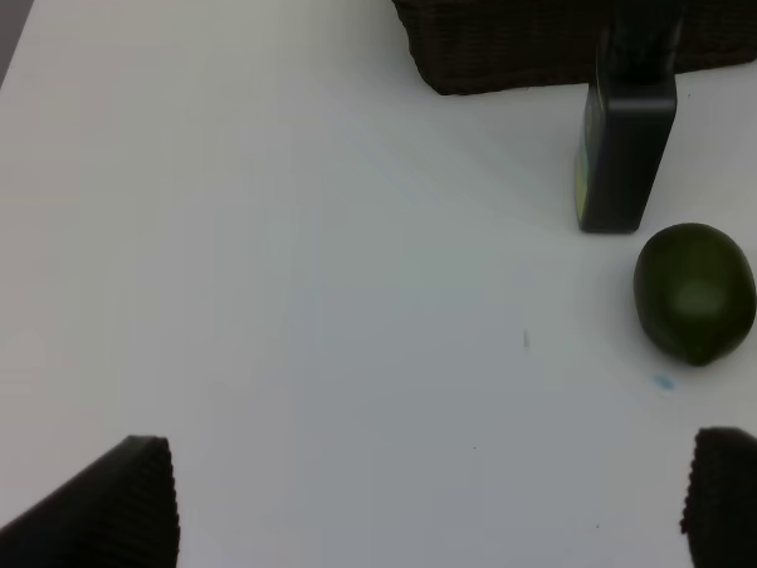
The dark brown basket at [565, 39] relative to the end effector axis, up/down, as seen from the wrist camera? 0.8 inches up.
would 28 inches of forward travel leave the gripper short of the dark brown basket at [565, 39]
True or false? False.
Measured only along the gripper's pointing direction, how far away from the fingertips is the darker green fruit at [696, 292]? 9.1 inches.
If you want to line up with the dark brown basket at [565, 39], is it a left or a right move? Right.
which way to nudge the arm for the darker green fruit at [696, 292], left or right Right.
